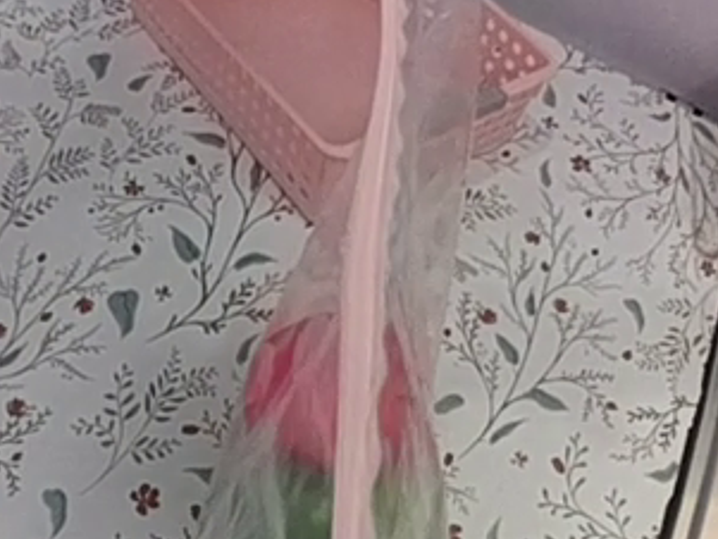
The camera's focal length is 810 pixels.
Pixel 149,525 closer than pixel 244,351?

Yep.

Is the camera more than 2000 millimeters away from pixel 125,5?

Nope.

What's the depth of pixel 130,459 in this frame?

427 millimeters.

